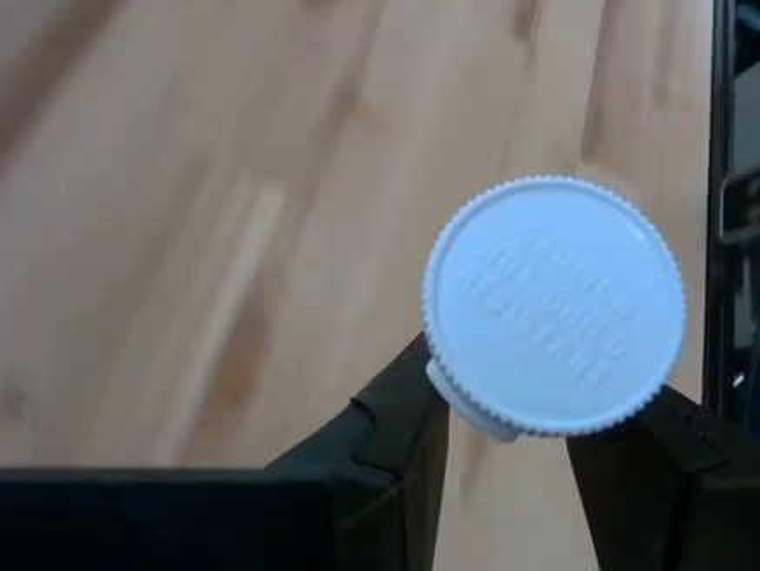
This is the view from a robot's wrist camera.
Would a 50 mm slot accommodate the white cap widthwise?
yes

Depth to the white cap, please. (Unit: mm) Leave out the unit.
67

